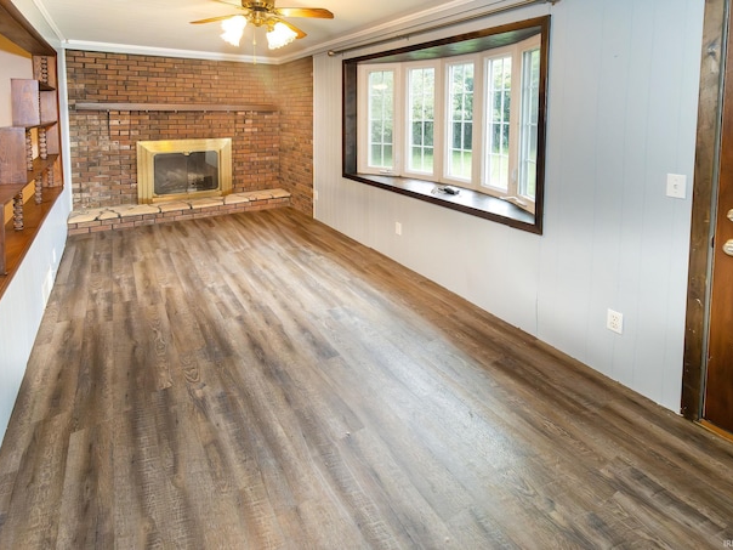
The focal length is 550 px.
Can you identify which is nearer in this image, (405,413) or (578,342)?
(405,413)

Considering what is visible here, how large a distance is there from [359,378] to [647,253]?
1.61m

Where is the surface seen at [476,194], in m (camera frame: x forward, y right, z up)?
(4.72, 0.94, 0.68)

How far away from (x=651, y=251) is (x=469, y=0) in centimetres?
216

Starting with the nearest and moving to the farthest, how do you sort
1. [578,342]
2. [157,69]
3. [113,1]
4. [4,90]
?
[578,342] < [113,1] < [4,90] < [157,69]

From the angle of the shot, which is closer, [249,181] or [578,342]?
[578,342]

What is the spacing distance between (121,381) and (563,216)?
8.77 ft

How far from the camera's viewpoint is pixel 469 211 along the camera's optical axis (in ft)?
13.7

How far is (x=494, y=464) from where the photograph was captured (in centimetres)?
230

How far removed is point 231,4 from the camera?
385cm

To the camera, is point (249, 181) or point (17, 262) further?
point (249, 181)

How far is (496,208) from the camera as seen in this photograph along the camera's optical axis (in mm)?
4120

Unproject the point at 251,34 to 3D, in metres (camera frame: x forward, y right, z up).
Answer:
(5.56, -1.16, 2.43)

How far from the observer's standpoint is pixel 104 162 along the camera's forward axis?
669cm

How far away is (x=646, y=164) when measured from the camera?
2719mm

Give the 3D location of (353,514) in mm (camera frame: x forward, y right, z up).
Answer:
(1994, -46, -865)

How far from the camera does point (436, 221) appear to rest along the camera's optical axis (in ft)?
15.2

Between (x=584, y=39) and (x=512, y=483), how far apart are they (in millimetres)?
2346

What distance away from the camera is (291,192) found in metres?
7.71

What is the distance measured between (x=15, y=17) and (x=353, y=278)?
9.66 feet

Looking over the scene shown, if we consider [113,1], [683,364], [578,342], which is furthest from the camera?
[113,1]

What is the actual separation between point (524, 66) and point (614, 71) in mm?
1369

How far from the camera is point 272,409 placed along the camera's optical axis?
2702 mm
